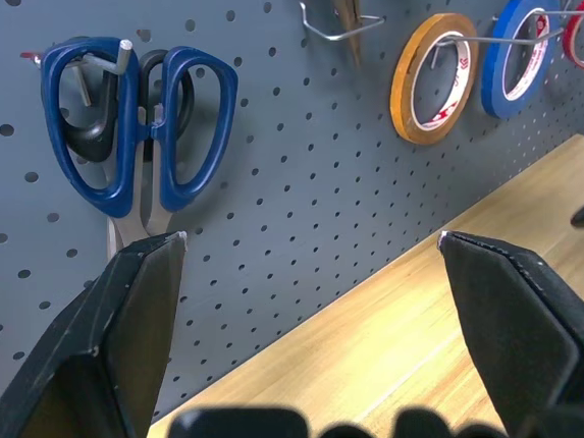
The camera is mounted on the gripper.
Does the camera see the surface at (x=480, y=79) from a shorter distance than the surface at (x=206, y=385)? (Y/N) N
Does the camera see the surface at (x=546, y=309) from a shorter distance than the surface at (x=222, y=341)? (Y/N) Y
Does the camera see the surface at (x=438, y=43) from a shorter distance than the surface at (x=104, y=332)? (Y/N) N
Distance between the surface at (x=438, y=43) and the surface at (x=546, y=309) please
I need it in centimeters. 29.2 centimeters
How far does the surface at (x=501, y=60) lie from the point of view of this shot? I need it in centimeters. 34.7 centimeters
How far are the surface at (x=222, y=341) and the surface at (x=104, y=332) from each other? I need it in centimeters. 27.2 centimeters
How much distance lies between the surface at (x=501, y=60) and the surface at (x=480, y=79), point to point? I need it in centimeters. 3.7 centimeters
